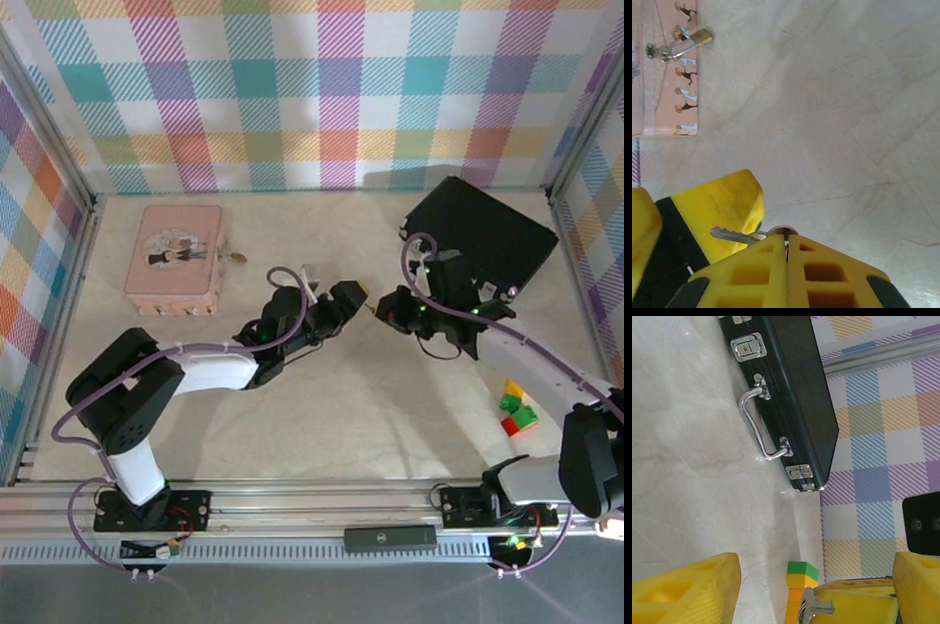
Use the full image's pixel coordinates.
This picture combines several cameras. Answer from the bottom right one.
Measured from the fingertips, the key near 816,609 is 3.8 cm away.
